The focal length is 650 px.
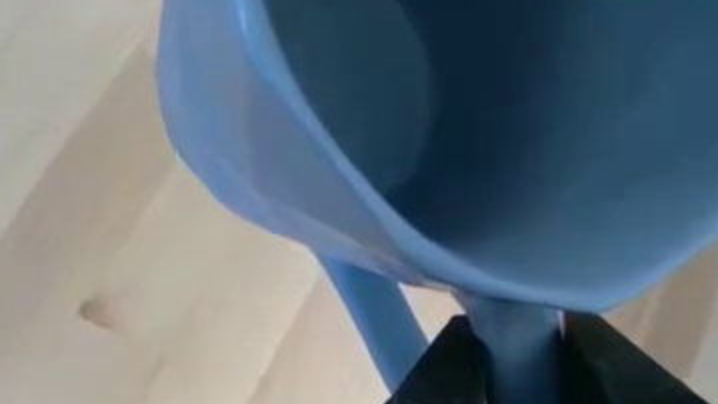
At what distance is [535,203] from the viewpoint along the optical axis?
4.96 inches

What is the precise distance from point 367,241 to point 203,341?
0.915ft

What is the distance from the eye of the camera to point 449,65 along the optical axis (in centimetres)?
16.7

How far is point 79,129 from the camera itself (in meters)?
0.34

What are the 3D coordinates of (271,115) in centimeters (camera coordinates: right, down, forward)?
(-1.0, -1.0, 8.0)

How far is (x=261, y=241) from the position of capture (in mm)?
359

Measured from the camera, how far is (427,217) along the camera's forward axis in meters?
0.15

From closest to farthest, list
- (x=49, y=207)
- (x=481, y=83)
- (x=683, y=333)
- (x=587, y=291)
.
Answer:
1. (x=587, y=291)
2. (x=481, y=83)
3. (x=49, y=207)
4. (x=683, y=333)

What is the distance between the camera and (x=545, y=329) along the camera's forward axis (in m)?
0.09

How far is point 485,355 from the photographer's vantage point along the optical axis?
8.8cm

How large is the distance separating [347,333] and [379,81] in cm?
22.7

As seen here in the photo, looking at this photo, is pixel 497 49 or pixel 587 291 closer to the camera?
pixel 587 291

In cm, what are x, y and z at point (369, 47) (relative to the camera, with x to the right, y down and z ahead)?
(0.3, -3.8, 16.5)

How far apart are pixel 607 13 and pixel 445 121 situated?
49 millimetres

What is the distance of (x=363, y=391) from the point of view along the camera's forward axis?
14.34 inches

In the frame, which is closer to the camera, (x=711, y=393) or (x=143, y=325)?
(x=143, y=325)

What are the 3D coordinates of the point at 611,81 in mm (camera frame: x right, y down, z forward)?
(51, -25, 129)

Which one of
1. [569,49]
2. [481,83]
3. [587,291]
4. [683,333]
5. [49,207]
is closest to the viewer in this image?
[587,291]

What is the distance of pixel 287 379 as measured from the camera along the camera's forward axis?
35.1 centimetres

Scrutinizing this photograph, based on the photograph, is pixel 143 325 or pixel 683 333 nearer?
pixel 143 325

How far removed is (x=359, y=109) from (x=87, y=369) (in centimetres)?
22.6

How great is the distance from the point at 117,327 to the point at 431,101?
226 millimetres

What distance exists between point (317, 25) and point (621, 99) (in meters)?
0.07
